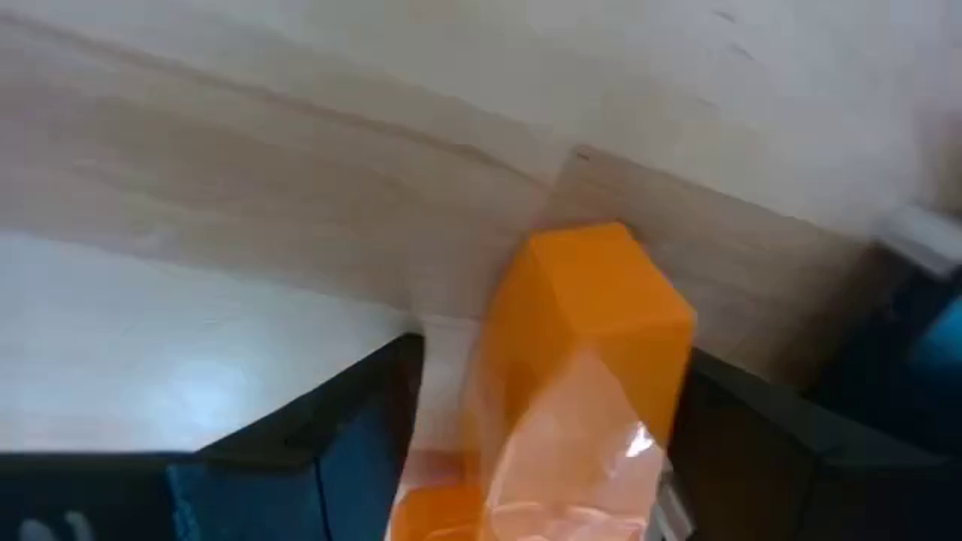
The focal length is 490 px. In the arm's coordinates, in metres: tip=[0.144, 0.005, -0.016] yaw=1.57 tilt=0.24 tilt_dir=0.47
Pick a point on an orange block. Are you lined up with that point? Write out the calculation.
Orange block: at (579, 374)
Where the gripper would land: (534, 354)
Offset right in the picture ≈ 0.001 m
Offset up in the picture ≈ 0.022 m, ignoring height (the point only appears below the landing spot because of the viewpoint)
Picture right, in the arm's axes = (cos(yaw), sin(yaw)) = (cos(1.57), sin(1.57)) = (0.001, 1.000)
Picture up, in the arm's axes = (-sin(yaw), cos(yaw)) = (-1.000, 0.001)
Move = offset right · picture right + offset up · picture up = 0.001 · (0.001, 1.000) + 0.022 · (-1.000, 0.001) = (-0.022, 0.001) m
Target = tip + move = (0.144, 0.005) + (-0.022, 0.001) = (0.122, 0.006) m
Distance to move = √((-0.022)² + 0.001²) = 0.022 m
Lined up (within 0.02 m)? 0.022 ≥ 0.02, so no
